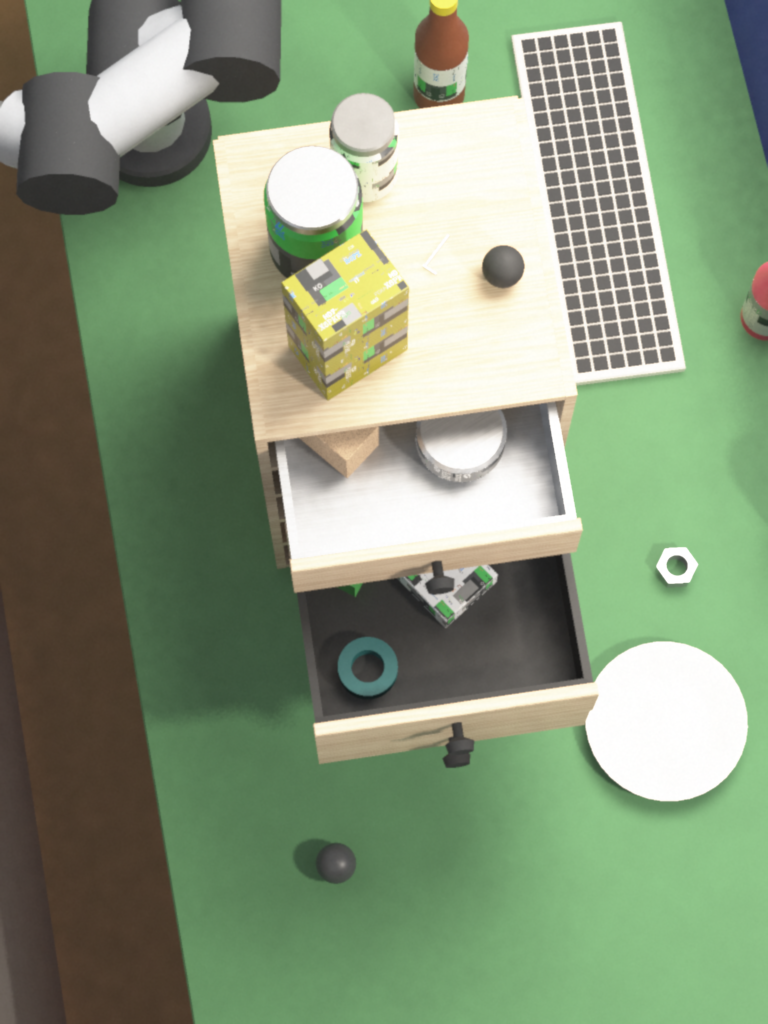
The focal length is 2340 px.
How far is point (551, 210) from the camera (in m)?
2.668
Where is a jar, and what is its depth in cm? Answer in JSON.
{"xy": [310, 206], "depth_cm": 205.1}
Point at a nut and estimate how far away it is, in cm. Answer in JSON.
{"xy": [683, 558], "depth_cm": 255.6}
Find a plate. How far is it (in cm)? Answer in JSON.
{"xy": [667, 721], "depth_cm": 251.6}
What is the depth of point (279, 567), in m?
2.563
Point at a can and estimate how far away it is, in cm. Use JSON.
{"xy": [462, 444], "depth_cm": 218.4}
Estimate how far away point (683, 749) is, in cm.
250.7
